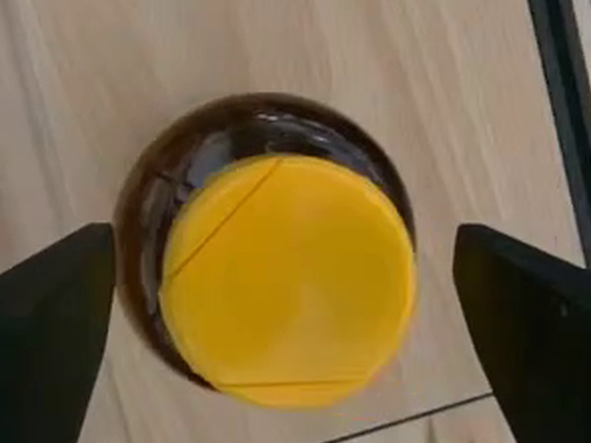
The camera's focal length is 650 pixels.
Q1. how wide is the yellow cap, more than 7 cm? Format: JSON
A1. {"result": false}

